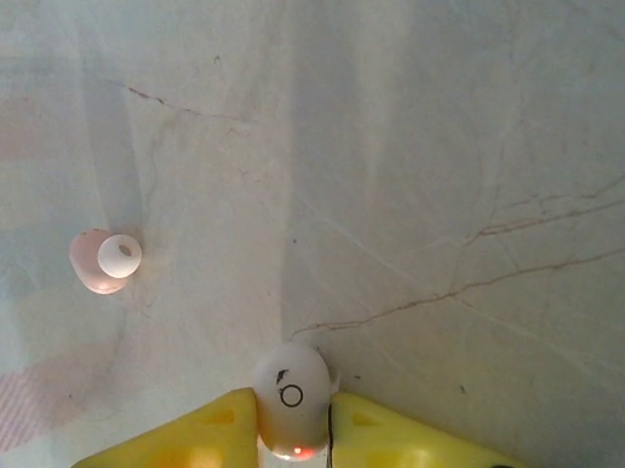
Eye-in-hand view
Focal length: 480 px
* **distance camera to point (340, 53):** 3.0 inches
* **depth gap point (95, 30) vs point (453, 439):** 2.3 inches
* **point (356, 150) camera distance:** 3.1 inches
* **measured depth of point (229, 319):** 4.5 inches
